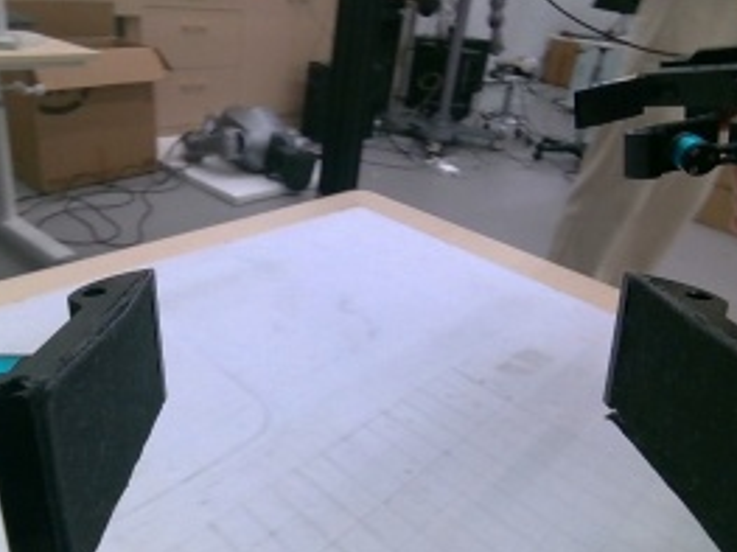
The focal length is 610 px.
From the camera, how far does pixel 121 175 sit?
2.517 meters

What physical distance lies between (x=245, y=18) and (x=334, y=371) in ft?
10.059

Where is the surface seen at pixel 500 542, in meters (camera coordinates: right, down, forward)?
(0.067, 0.137, 0.316)

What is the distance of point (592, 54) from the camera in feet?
13.125

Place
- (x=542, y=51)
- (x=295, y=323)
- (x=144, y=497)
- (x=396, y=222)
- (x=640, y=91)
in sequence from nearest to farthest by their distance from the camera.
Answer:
1. (x=144, y=497)
2. (x=640, y=91)
3. (x=295, y=323)
4. (x=396, y=222)
5. (x=542, y=51)

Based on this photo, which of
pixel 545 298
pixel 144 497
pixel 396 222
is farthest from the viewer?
pixel 396 222

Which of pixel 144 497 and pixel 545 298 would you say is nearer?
pixel 144 497

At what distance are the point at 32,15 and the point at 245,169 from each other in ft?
3.324

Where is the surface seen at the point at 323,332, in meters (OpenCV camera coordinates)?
(-0.036, 0.043, 0.470)

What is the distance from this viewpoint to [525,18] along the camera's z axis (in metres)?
4.484

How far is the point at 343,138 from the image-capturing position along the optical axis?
4.834 feet

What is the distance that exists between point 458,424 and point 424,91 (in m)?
4.004

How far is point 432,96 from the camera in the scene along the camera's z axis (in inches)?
162.88

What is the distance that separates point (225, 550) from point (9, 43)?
152.6 cm

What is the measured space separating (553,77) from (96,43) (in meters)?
3.311

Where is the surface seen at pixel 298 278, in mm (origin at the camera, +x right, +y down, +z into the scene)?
(-64, 3, 543)

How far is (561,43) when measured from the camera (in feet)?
14.463

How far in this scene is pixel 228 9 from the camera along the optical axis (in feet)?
9.802

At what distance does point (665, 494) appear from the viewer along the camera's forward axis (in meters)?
0.366

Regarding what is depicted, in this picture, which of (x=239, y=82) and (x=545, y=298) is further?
(x=239, y=82)

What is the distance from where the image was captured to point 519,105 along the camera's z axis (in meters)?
4.629

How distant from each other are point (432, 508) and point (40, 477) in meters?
0.292
